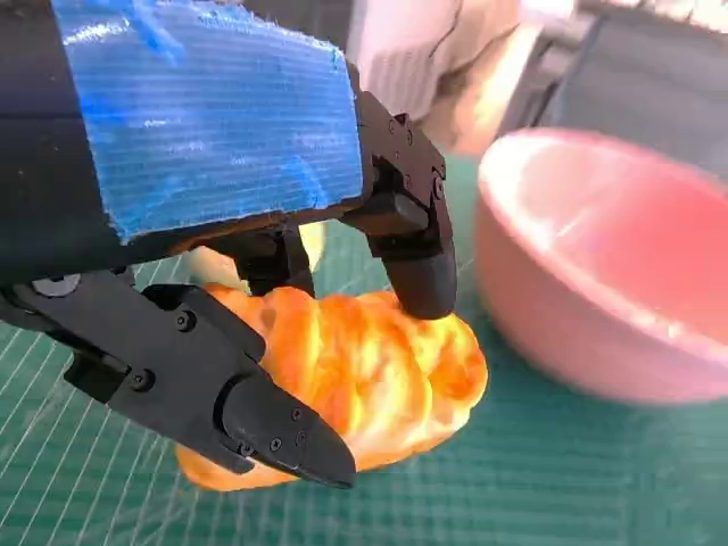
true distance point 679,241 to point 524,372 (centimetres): 15.1
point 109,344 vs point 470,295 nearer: point 109,344
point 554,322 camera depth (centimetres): 21.3
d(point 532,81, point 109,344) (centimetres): 119.7
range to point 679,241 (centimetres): 31.0
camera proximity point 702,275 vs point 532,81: point 702,275
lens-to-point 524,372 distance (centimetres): 27.7
